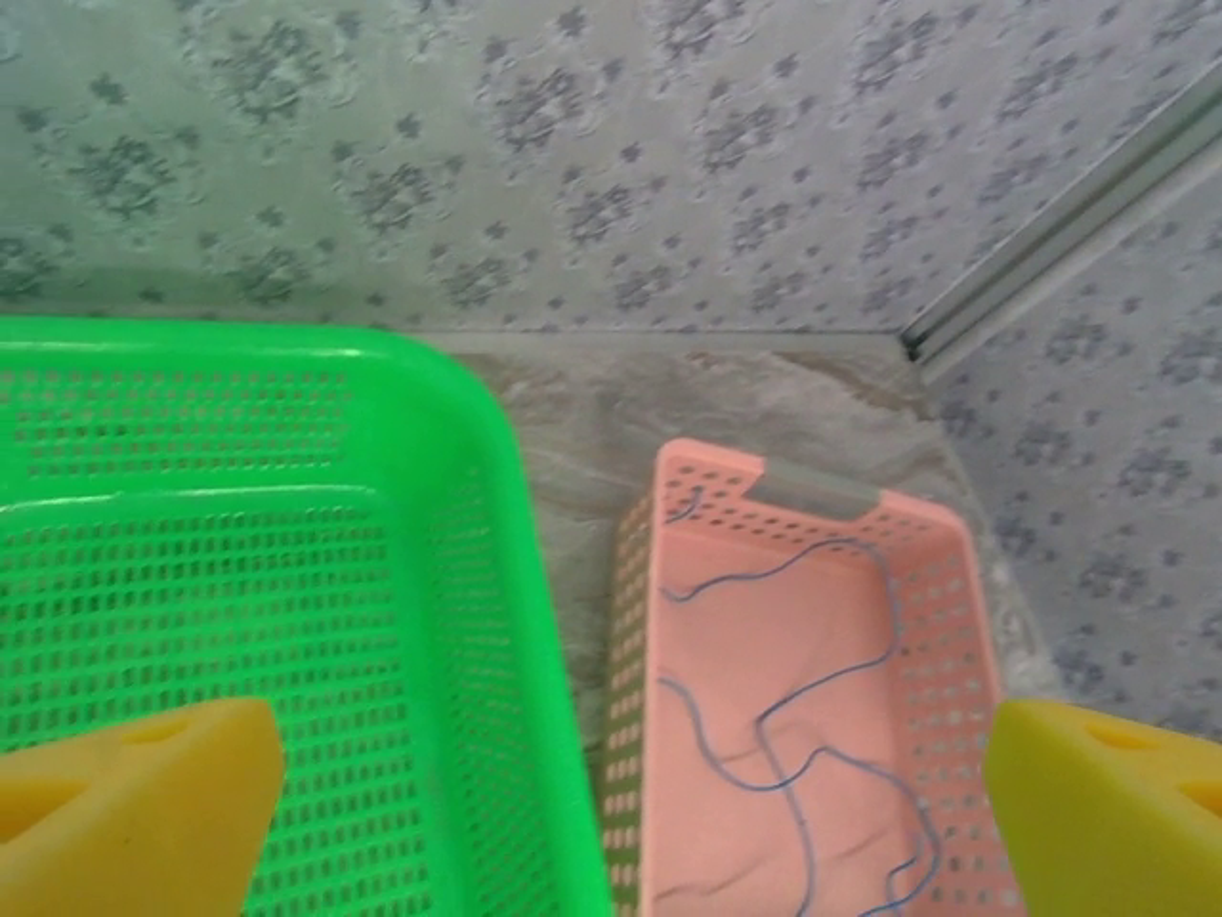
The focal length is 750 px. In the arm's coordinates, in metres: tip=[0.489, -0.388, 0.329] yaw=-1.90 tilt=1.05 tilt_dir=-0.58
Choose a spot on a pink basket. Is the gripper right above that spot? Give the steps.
Pink basket: pixel (697, 845)
Going straight down, the gripper lands at: (364, 861)
Gap right in the picture ~ 0.166 m
Gap up in the picture ~ 0.012 m
Picture right, in the arm's axes = (cos(yaw), sin(yaw)) = (cos(-1.90), sin(-1.90)) = (-0.323, -0.946)
Picture up, in the arm's axes = (-sin(yaw), cos(yaw)) = (0.946, -0.323)
Move = gap right * picture right + gap up * picture up = 0.166 * (-0.323, -0.946) + 0.012 * (0.946, -0.323) = (-0.042, -0.161) m
Goal = tip + move = (0.489, -0.388) + (-0.042, -0.161) = (0.447, -0.549) m
Distance to move = sqrt((-0.042)**2 + (-0.161)**2) = 0.166 m
Lined up (within 0.02 m)? 0.166 >= 0.02, so no
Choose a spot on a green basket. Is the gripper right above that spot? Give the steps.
Green basket: pixel (277, 514)
Going straight down, the gripper lands at: (364, 861)
Gap right in the picture ~ -0.070 m
Gap up in the picture ~ 0.153 m
Picture right, in the arm's axes = (cos(yaw), sin(yaw)) = (cos(-1.90), sin(-1.90)) = (-0.323, -0.946)
Picture up, in the arm's axes = (-sin(yaw), cos(yaw)) = (0.946, -0.323)
Move = gap right * picture right + gap up * picture up = -0.070 * (-0.323, -0.946) + 0.153 * (0.946, -0.323) = (0.167, 0.017) m
Goal = tip + move = (0.489, -0.388) + (0.167, 0.017) = (0.656, -0.371) m
Distance to move = sqrt(0.167**2 + 0.017**2) = 0.168 m
Lined up (within 0.02 m)? 0.168 >= 0.02, so no
